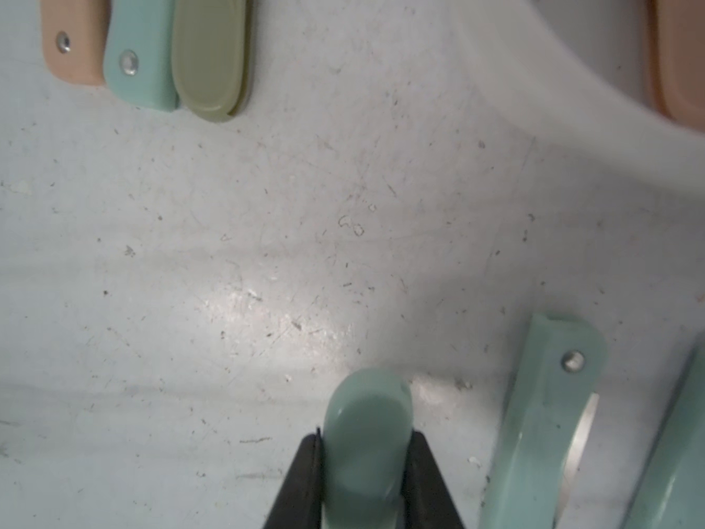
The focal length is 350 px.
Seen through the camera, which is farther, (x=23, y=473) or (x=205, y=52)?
(x=23, y=473)

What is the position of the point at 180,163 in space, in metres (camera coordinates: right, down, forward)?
(-0.059, -0.032, 0.122)

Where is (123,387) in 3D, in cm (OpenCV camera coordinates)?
(-9.2, 4.6, 14.7)

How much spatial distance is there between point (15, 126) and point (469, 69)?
159 mm

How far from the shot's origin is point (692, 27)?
0.256 ft

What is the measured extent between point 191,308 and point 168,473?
71mm

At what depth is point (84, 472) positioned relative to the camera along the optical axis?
6.36 inches

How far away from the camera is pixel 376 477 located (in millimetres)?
88

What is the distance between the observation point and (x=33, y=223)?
0.14 metres

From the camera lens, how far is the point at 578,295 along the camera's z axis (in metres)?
0.11

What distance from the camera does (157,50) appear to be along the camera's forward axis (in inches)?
4.18

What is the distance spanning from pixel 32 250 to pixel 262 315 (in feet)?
0.31

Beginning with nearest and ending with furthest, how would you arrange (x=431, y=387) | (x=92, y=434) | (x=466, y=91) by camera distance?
(x=466, y=91)
(x=431, y=387)
(x=92, y=434)

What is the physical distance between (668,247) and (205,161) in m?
0.15

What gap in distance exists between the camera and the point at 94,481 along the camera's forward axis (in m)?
0.16

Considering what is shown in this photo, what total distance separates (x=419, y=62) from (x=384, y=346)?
0.09 m

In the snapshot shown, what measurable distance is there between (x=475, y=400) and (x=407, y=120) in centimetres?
8.9

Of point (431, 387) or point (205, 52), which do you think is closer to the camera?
point (205, 52)

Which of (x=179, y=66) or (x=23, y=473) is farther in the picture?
(x=23, y=473)

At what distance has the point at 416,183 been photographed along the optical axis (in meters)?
0.11

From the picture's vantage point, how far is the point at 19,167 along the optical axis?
13.4 centimetres

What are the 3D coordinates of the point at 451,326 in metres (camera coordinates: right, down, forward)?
(0.033, 0.019, 0.116)

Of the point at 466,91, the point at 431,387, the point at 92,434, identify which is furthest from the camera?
the point at 92,434
